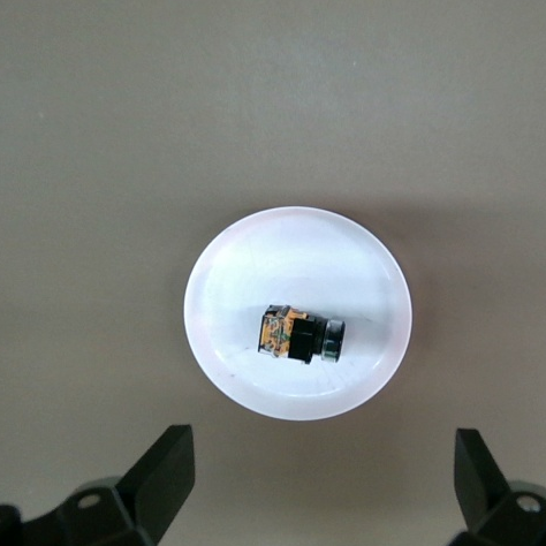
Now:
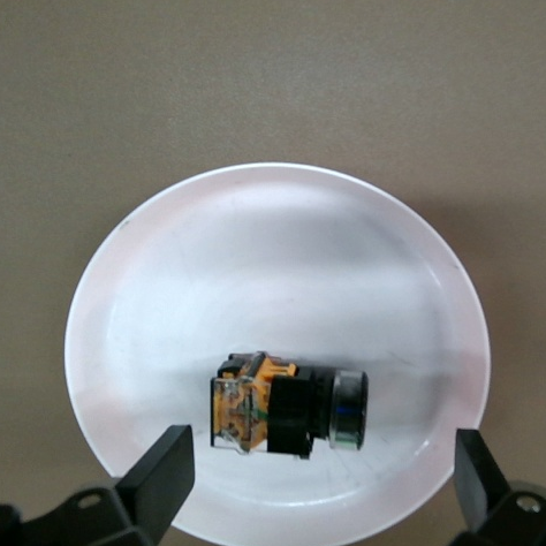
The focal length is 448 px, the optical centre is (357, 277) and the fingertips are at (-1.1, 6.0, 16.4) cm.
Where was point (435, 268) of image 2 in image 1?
[387, 269]
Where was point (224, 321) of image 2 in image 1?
[268, 286]
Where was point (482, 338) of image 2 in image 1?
[408, 309]
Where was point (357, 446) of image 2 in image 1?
[336, 359]
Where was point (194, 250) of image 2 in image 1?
[256, 246]
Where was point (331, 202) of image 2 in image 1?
[333, 228]
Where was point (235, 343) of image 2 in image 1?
[273, 298]
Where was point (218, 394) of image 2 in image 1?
[265, 323]
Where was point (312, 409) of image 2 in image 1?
[314, 337]
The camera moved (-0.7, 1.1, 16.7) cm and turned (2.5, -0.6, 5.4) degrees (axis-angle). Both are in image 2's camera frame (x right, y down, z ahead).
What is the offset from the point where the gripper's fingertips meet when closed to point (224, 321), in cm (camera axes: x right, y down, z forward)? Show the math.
Same point in image 1: (268, 286)
Lens distortion: small
Corrected for the turn = (268, 286) rotated by (-2.5, 0.6, -5.4) degrees = (275, 314)
Disparity in x = 275 - 224 = 51 px
Pixels from centre = 275 - 357 = -82 px
Depth = (focal length * move right - pixels from centre * move ahead) / disparity = (448 * (-0.7) - (-82) * 16.7) / 51 = (-313.6 - (-1369.4)) / 51 = 1055.8 / 51 = 20.7 cm
Right of the camera = (x - centre x) * depth / focal length = (224 - 357) * 20.7 / 448 = -6.1 cm
Down from the camera = (y - centre y) * depth / focal length = (321 - 277) * 20.7 / 448 = 2.0 cm
From the fingertips = (right, down, depth) - fingertips = (-6.1, 2.0, 20.7) - (-1.1, 6.0, 16.4) = (-5.0, -4.0, 4.3) cm
Would closing now pinch that exact spot? no
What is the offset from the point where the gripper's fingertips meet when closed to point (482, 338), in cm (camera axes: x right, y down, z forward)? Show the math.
Same point in image 1: (408, 309)
Lens distortion: small
Corrected for the turn = (408, 309) rotated by (-2.5, 0.6, -5.4) degrees = (417, 324)
Disparity in x = 417 - 482 = -65 px
Pixels from centre = 417 - 357 = 60 px
Depth = (focal length * move right - pixels from centre * move ahead) / disparity = (448 * (-0.7) - 60 * 16.7) / (-65) = (-313.6 - 1002) / (-65) = -1315.6 / (-65) = 20.2 cm
Right of the camera = (x - centre x) * depth / focal length = (482 - 357) * 20.2 / 448 = 5.6 cm
Down from the camera = (y - centre y) * depth / focal length = (338 - 277) * 20.2 / 448 = 2.8 cm
From the fingertips = (right, down, depth) - fingertips = (5.6, 2.8, 20.2) - (-1.1, 6.0, 16.4) = (6.7, -3.2, 3.8) cm
Would closing now pinch that exact spot? no
